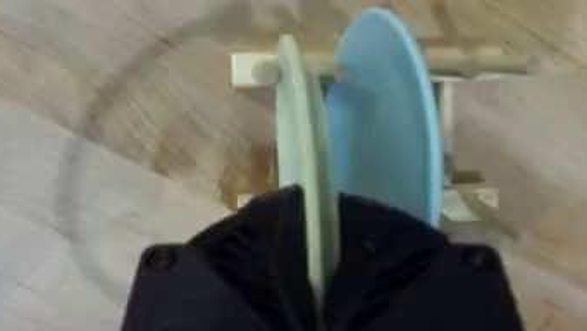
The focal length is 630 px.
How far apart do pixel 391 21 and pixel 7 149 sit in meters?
0.183

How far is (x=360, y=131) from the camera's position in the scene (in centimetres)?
23.7

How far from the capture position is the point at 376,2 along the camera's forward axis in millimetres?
296

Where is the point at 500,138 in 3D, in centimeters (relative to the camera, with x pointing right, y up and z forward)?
(10.4, 1.4, 31.5)

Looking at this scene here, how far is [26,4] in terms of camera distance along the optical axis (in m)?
0.280

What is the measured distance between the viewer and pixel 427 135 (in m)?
0.204

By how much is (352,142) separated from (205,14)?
0.320ft

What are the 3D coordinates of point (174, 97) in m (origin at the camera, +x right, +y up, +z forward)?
(-0.055, 0.032, 0.294)

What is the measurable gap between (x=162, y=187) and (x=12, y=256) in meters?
0.076

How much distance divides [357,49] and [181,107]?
0.316ft

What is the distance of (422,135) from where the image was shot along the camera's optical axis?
0.674 ft

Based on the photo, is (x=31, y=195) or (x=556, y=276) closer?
(x=31, y=195)

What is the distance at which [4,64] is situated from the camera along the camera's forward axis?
0.929 ft

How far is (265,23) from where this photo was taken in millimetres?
292

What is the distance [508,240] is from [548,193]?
3.2 centimetres

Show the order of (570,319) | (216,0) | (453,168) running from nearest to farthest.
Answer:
(216,0)
(453,168)
(570,319)

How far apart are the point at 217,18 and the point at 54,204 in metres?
0.115

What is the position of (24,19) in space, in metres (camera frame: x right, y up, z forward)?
(-0.118, 0.064, 0.281)

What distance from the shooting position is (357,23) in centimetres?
23.9

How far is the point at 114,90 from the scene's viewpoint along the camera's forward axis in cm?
29.0

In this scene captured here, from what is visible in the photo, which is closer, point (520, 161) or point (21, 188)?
point (21, 188)

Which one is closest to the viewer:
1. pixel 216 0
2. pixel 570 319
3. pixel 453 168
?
pixel 216 0
